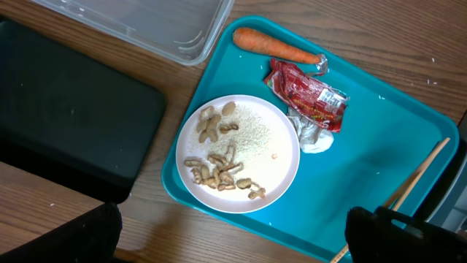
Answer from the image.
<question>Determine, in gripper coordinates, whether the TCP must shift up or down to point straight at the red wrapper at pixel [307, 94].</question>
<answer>down</answer>
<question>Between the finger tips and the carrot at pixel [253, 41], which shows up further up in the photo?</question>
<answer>the carrot at pixel [253, 41]</answer>
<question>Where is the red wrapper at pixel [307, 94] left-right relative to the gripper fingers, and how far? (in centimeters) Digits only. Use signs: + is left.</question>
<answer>-10.7</answer>
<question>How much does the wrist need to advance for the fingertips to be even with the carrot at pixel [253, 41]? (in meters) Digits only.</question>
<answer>0.269</answer>
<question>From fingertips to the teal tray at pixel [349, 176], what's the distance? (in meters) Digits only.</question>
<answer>0.358</answer>
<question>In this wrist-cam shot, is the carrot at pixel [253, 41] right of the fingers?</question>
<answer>yep</answer>
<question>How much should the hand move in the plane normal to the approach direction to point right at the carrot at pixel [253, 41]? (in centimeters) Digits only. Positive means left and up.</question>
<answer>[-2.6, 4.2]</answer>
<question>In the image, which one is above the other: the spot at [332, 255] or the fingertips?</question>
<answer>the fingertips</answer>
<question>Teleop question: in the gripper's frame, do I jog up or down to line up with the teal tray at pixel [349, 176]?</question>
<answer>down</answer>
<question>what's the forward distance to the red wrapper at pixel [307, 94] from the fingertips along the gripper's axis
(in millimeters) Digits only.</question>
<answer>265</answer>
